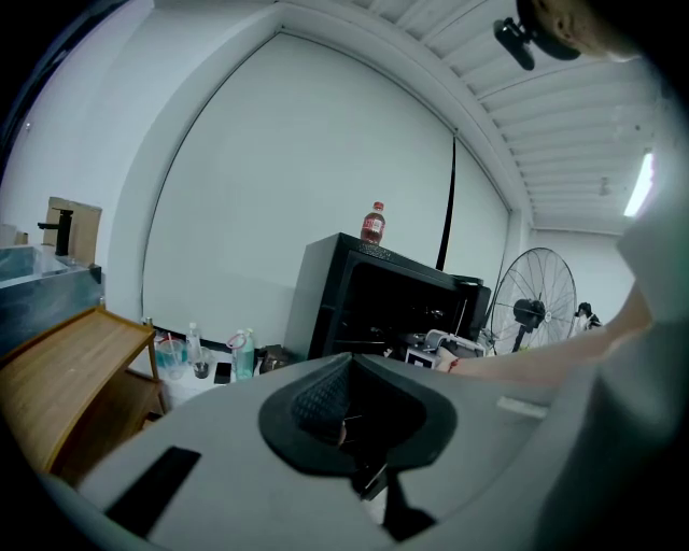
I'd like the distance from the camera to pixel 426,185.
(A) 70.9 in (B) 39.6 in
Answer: B
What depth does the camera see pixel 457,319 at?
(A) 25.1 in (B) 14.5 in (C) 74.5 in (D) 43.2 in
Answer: B
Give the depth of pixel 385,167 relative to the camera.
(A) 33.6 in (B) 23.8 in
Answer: A
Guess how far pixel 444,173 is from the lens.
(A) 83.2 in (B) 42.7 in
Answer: B
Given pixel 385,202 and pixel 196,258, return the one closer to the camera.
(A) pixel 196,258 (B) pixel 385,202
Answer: A
